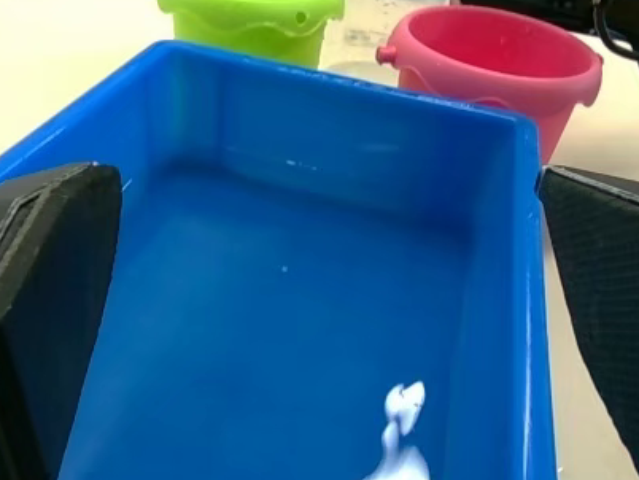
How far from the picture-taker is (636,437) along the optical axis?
7.5cm

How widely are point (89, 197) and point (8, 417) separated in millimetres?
30

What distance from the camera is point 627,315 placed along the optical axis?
0.08m

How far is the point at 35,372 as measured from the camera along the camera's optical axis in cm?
6.3

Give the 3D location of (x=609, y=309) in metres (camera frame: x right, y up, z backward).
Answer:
(0.037, -0.009, -0.080)

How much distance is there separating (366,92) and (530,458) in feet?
0.63

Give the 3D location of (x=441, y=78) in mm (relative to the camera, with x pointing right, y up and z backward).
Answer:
(60, 80, -308)

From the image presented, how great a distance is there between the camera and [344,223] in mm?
322

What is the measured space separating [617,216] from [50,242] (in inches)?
2.64

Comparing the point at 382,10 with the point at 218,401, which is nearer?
the point at 218,401

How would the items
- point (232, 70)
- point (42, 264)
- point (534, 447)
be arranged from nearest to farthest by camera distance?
point (42, 264)
point (534, 447)
point (232, 70)

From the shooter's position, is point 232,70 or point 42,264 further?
point 232,70

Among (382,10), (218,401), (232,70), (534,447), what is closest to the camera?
(534,447)

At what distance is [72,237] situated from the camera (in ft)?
0.24

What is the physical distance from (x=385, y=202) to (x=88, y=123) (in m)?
0.15

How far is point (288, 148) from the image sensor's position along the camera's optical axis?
1.052 ft

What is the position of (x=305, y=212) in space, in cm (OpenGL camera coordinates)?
(-0.8, 1.4, -32.5)

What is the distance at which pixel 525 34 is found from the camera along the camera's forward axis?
14.34 inches

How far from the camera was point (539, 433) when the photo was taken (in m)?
0.15

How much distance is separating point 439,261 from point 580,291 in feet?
0.71

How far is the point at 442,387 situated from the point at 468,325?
0.094 feet

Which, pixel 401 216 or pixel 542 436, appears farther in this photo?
pixel 401 216

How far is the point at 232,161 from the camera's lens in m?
0.33
